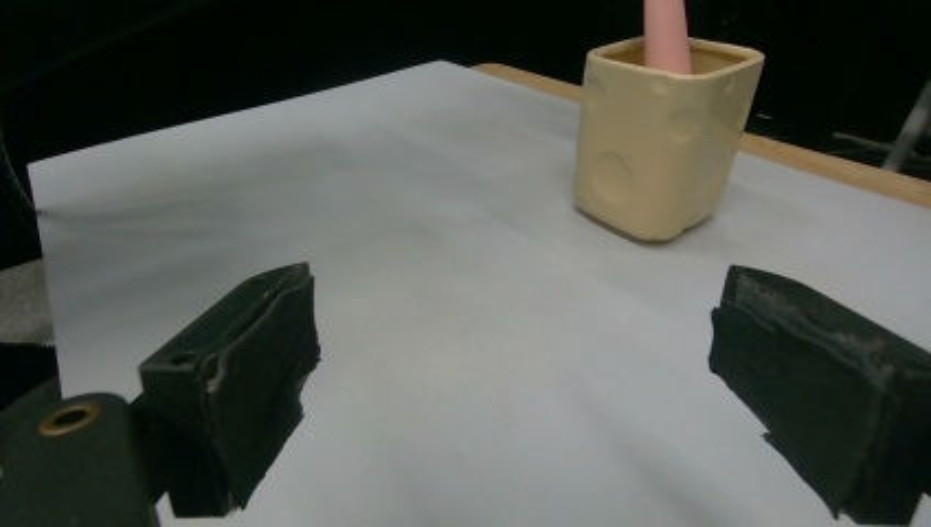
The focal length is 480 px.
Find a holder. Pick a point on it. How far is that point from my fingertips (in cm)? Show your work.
Where the fingertips would meet: at (502, 290), depth ≈ 11.2 cm
Holder: at (664, 143), depth ≈ 26.6 cm
Forward = object depth - fingertip depth = 26.6 - 11.2 = 15.4 cm
Right of the fingertips ≈ 10.3 cm
Down from the fingertips ≈ -7.3 cm
Straight-line distance = √(forward² + right² + down²) = √(15.4² + 10.3² + (-7.3)²) = 19.9 cm
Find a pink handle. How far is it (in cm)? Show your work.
Pixel: (664, 36)
Opposite edges: (644, 37), (686, 37)
Apparent size = 686 - 644 = 42 px
True size ≈ 2.4 cm
Distance from the camera = focal length × true size / apparent size = 480 × 2.4 / 42 = 27.4 cm
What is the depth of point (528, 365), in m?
0.237
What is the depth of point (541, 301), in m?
0.274
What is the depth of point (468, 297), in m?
0.280
